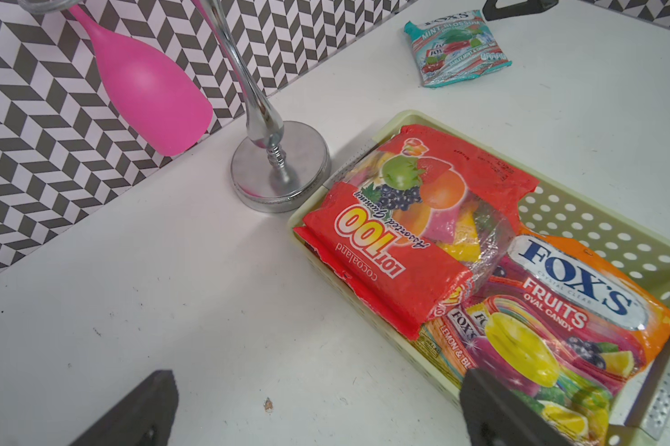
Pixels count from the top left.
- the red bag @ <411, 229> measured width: 172 mm
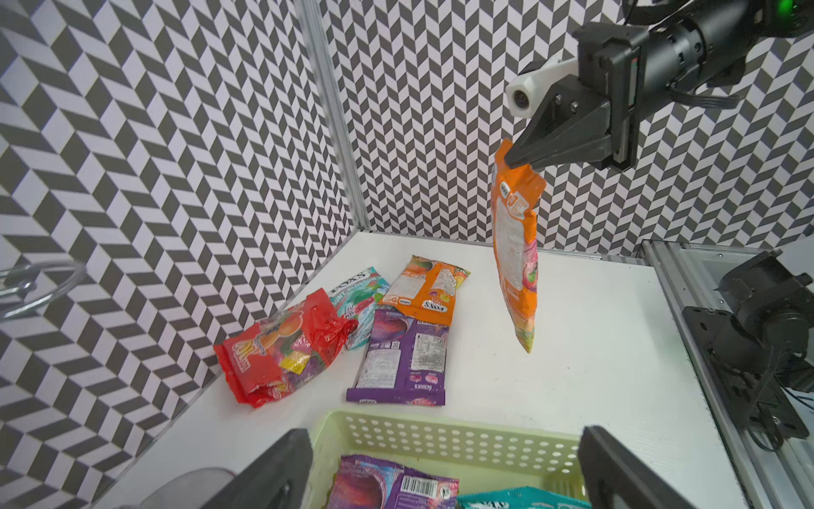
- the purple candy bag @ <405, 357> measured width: 122 mm
